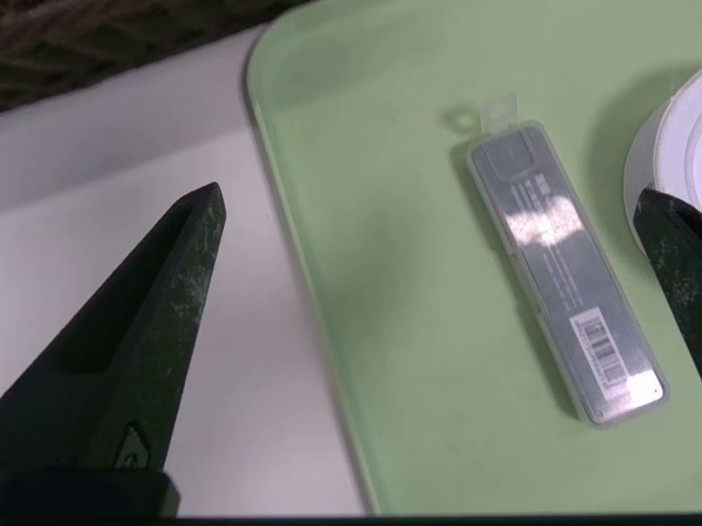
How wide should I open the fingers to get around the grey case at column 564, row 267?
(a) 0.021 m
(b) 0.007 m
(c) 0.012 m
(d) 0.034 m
d
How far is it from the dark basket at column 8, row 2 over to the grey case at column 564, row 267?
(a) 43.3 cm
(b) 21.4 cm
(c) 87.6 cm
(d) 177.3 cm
b
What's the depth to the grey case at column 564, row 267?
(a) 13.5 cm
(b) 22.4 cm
b
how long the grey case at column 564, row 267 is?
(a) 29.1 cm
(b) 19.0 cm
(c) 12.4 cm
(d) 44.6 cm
c
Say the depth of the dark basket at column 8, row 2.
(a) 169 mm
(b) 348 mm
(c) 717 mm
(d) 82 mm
a
